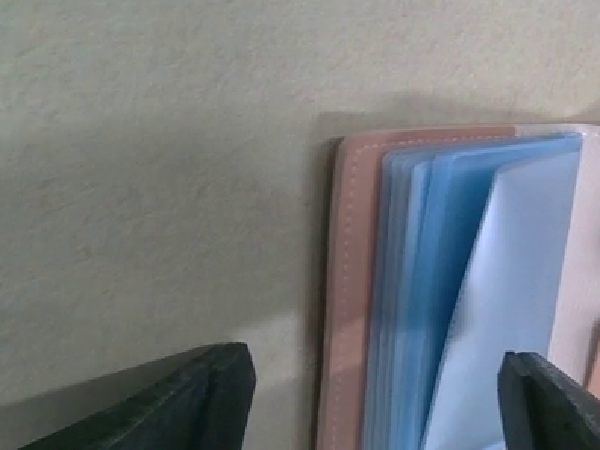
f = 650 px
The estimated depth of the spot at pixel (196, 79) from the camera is 13.2 cm.
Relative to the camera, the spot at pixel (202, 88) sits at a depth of 13.3 cm.
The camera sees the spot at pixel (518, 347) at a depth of 17.7 cm.
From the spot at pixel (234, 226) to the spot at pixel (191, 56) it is 3.6 cm.
